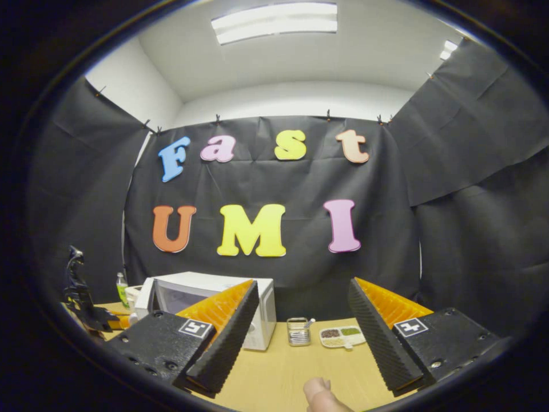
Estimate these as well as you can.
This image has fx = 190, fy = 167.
How much farther point 211,189 is than the microwave at 179,297 from the camera: 47.7 cm.
How much farther point 283,109 is than point 372,266 from the camera: 80.2 cm.
How much farther point 249,101 is than point 275,268 from the camera: 88.0 cm.
How much farther point 172,153 is than point 354,192 from the camera: 19.1 cm.
The distance of point 249,101 from the microwave at 179,297 is about 210.2 cm.
Straight-line distance, point 283,109 to point 172,153: 115.4 cm.
